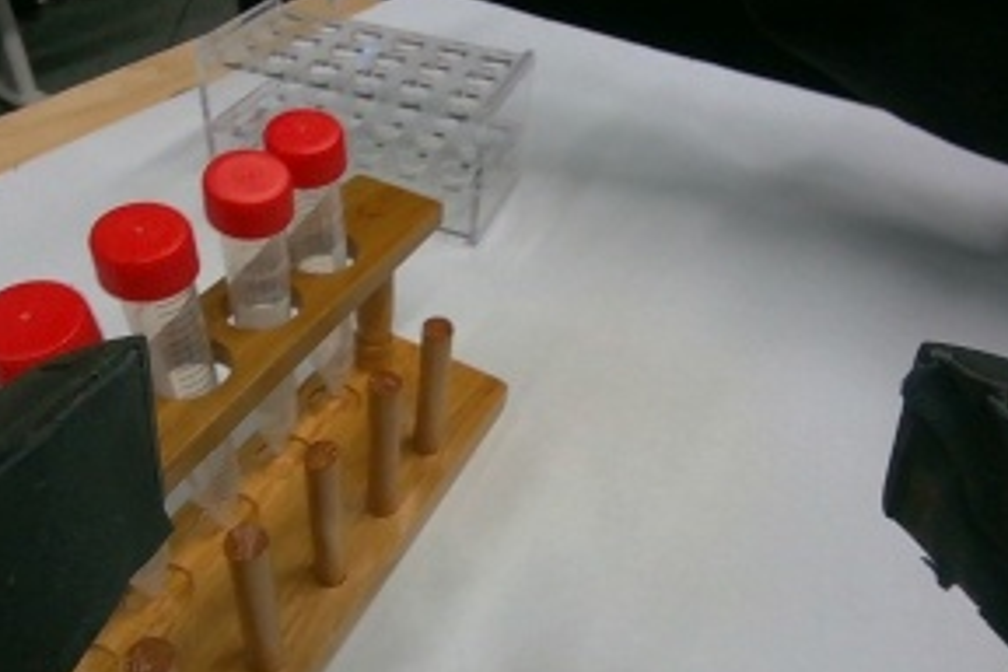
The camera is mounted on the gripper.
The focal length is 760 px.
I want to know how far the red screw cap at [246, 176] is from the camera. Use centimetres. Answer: It's about 17 cm away.
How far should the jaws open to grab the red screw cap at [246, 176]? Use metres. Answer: It's about 0.02 m across.
